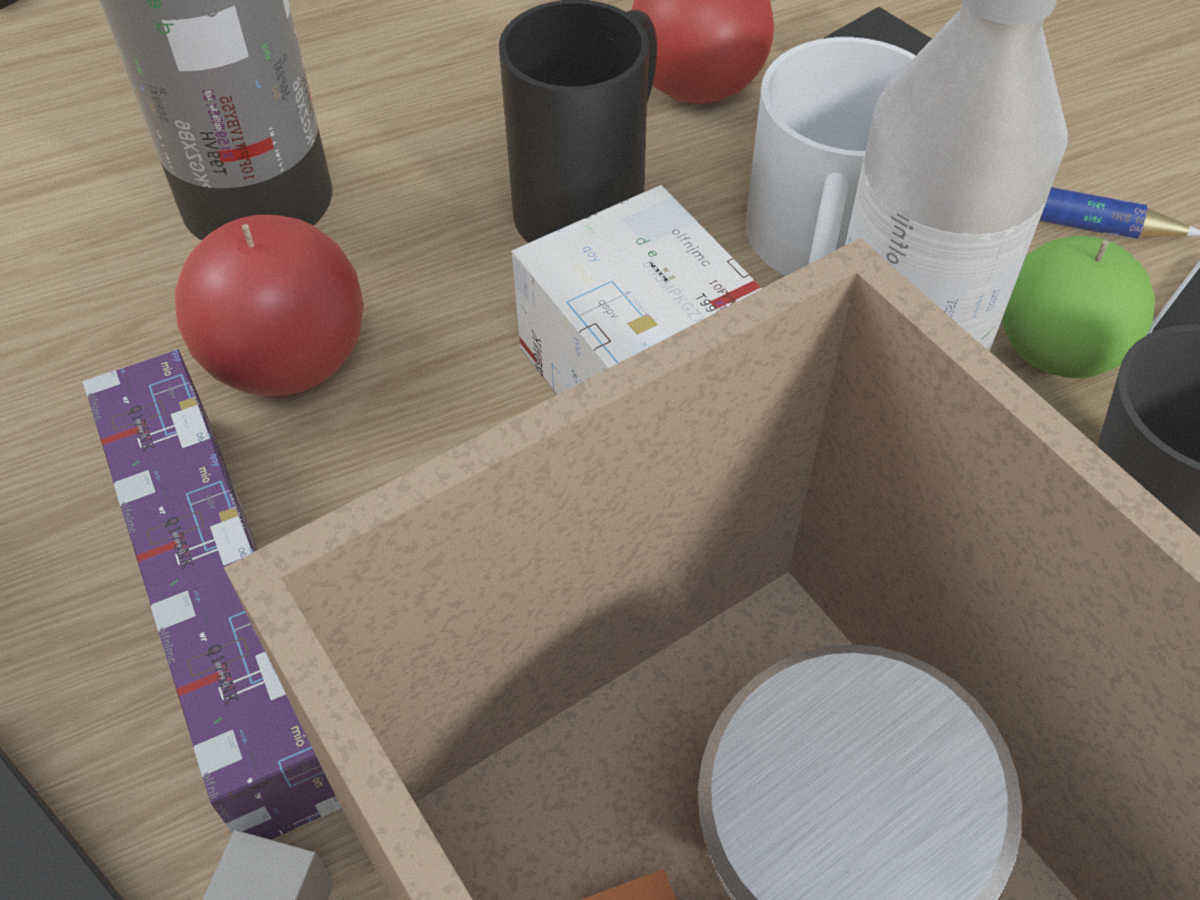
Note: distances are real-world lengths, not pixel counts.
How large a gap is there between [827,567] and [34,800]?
0.285 metres

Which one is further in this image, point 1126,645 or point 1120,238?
point 1120,238

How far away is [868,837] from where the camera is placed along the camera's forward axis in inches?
12.63

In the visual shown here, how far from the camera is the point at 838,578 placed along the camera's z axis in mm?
452

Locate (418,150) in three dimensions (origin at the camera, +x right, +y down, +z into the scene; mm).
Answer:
(-94, -156, 641)

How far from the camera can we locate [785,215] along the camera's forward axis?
55.9cm

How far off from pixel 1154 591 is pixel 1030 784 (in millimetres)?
121

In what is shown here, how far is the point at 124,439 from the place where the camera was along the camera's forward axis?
47.2 centimetres

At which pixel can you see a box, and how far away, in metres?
[201,600], 0.430 metres

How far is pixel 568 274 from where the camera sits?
50.0 centimetres

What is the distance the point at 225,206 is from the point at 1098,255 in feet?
1.272

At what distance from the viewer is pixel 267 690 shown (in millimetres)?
409

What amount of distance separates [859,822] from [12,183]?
532 millimetres

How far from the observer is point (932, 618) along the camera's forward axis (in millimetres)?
407

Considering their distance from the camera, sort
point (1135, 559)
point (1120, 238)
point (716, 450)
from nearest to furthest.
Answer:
point (1135, 559) → point (716, 450) → point (1120, 238)

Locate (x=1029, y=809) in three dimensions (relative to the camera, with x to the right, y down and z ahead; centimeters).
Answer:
(14.3, 12.0, 41.0)

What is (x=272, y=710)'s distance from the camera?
405 mm

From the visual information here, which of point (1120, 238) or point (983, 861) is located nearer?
point (983, 861)
